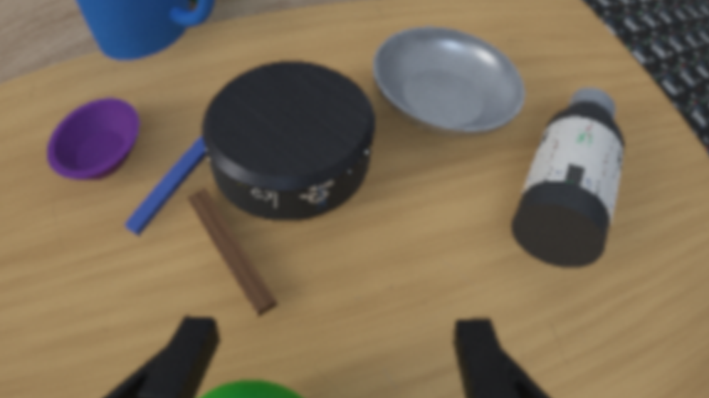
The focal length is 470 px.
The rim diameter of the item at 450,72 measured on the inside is 87 millimeters.
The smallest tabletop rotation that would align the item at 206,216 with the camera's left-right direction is 55°.
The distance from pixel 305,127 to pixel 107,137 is 124 millimeters.
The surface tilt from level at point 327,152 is 1°.
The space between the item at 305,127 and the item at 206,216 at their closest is 6 millimeters.
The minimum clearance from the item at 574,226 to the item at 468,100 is 17 millimeters.
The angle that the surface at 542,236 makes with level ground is 90°.
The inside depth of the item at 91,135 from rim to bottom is 14 millimeters.
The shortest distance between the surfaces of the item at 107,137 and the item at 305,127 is 40 millimeters.
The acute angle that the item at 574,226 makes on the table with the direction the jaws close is 63°.
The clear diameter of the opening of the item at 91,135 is 48 millimeters.
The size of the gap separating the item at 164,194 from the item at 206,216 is 12 millimeters.
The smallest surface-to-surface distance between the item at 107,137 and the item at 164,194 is 24 millimeters.
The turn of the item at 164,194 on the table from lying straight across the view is 62°.
